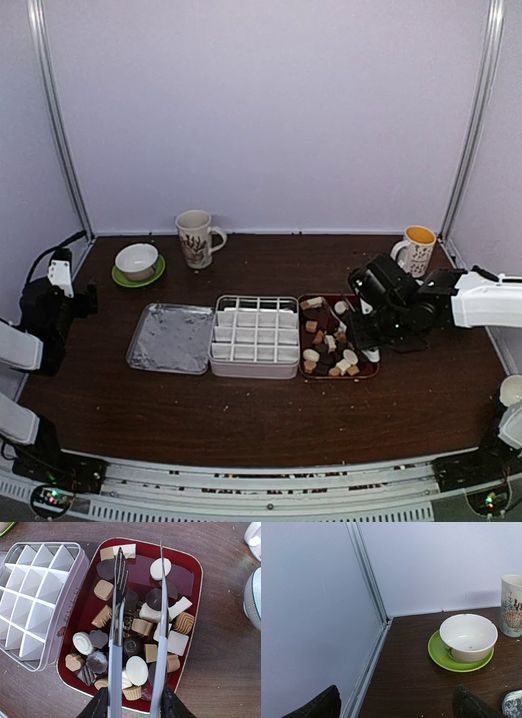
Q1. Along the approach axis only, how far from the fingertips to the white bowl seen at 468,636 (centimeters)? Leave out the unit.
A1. 18

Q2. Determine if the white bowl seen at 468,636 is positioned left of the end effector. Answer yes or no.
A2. no

